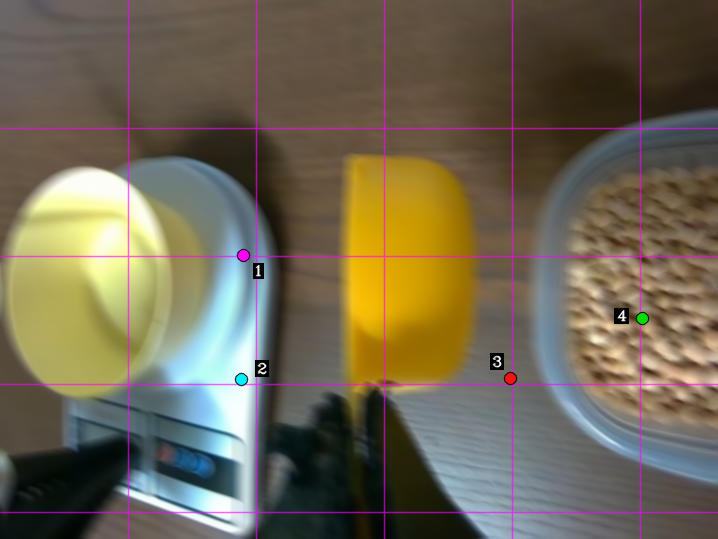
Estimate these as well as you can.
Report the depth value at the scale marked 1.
266 mm.

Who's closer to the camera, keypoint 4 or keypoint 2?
Keypoint 4.

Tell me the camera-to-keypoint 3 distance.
245 mm.

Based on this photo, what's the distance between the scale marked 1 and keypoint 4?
190 mm.

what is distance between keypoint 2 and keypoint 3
146 mm.

